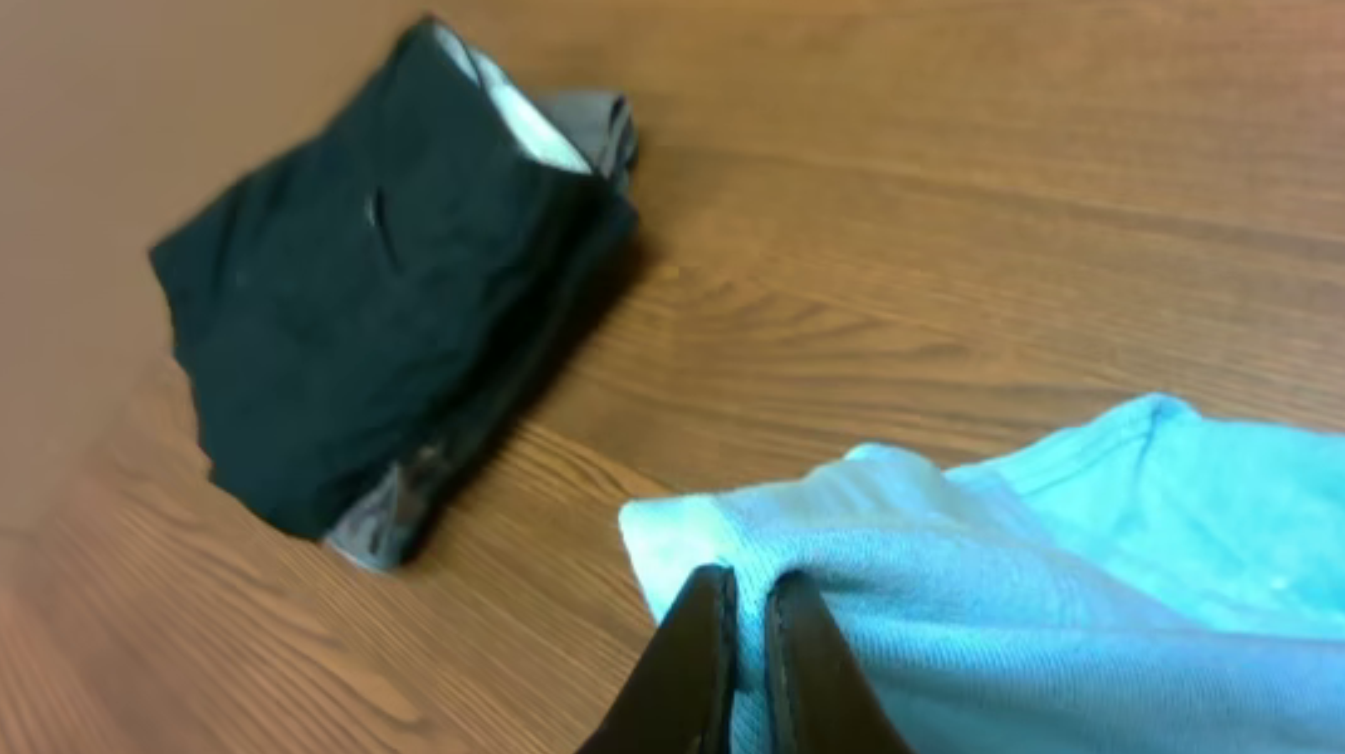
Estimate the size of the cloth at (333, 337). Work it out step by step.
True size ≈ 26.6 cm
Edges: (203, 449), (565, 141)
Apparent size = √((565 - 203)² + (449 - 141)²) = 475 px
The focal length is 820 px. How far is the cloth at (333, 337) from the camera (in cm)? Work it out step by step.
Distance from the camera = focal length × true size / apparent size = 820 × 26.6 / 475 = 45.9 cm
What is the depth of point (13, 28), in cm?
56.8
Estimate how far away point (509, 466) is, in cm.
48.5
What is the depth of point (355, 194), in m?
0.498
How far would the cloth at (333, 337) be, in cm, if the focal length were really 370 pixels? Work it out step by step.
Distance from the camera = focal length × true size / apparent size = 370 × 26.6 / 475 = 20.7 cm
